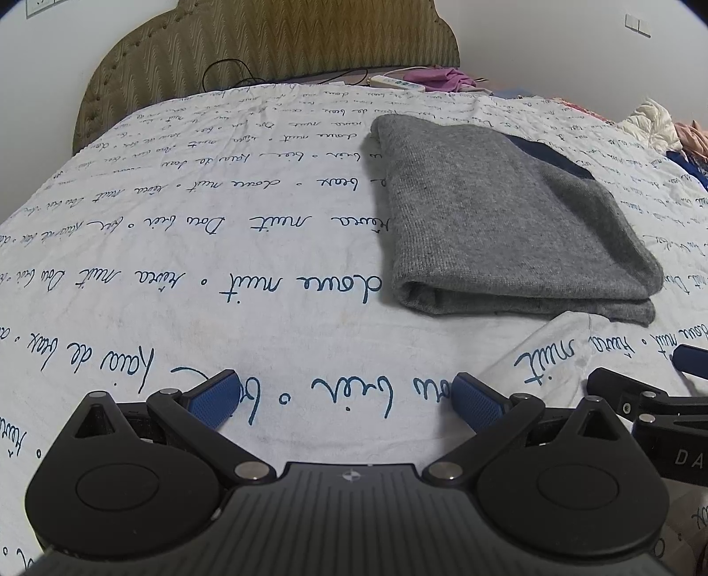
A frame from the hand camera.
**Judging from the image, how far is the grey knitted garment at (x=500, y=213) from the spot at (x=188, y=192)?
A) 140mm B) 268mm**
B

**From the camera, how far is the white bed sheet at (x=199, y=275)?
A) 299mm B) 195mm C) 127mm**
B

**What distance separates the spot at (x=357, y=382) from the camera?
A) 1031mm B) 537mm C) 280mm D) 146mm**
D

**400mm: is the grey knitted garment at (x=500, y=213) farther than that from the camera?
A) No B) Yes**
A

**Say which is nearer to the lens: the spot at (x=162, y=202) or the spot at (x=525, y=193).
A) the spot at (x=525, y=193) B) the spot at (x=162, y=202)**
A

